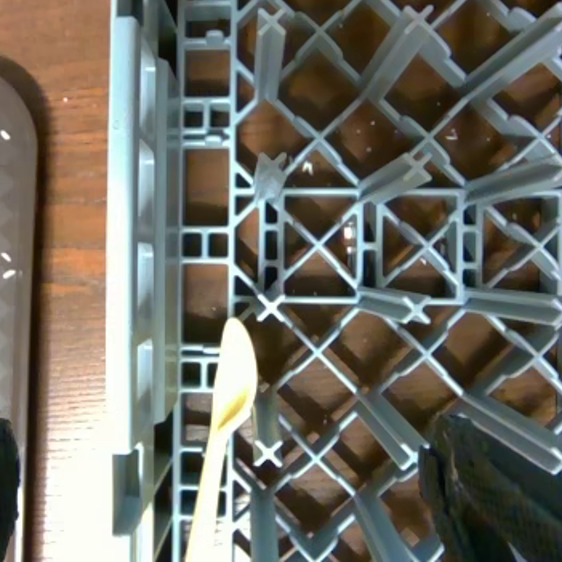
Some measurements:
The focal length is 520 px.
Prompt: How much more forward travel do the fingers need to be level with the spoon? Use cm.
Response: 14.0

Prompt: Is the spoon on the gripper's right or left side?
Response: right

